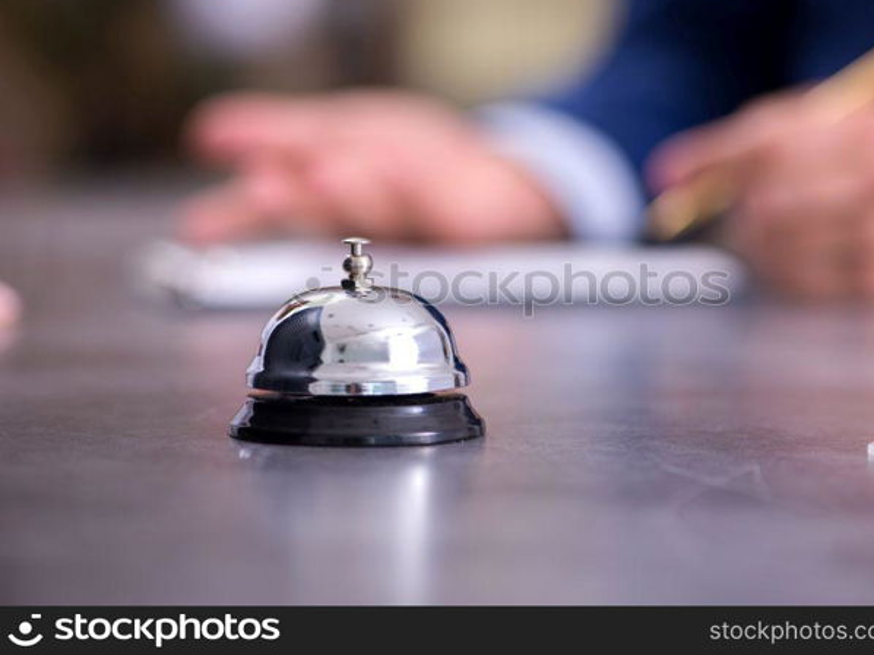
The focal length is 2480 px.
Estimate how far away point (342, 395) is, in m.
0.827
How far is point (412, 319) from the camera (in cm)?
83.5
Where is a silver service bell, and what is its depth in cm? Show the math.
Position in the image: (355, 370)
Endpoints: (247, 373), (466, 370)
Span in the image = √((466 - 247)² + (373 - 370)²) = 219 px
Physical span ≈ 7.3 cm
Depth = focal length × physical span / span in the image = 2480 × 7.3 / 219 = 82.7 cm
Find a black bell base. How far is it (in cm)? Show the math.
Position in the image: (358, 420)
Endpoints: (233, 423), (481, 420)
Span in the image = √((481 - 233)² + (423 - 420)²) = 248 px
Physical span ≈ 8.3 cm
Depth = focal length × physical span / span in the image = 2480 × 8.3 / 248 = 83.0 cm
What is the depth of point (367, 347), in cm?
82.3
